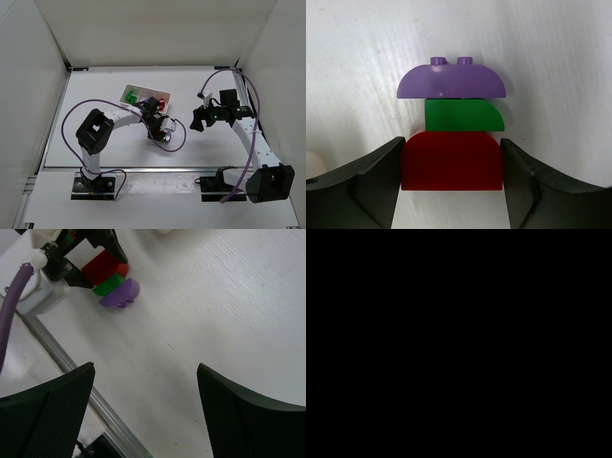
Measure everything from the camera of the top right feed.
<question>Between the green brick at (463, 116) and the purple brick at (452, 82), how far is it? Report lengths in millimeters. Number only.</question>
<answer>21</answer>
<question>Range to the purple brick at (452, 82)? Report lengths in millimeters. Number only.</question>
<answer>127</answer>
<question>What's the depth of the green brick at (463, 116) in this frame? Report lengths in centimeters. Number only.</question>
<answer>12.9</answer>
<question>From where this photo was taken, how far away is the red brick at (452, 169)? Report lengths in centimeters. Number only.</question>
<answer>13.2</answer>
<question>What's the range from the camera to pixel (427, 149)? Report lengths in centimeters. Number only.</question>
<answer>13.1</answer>
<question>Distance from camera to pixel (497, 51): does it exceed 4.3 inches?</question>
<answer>Yes.</answer>
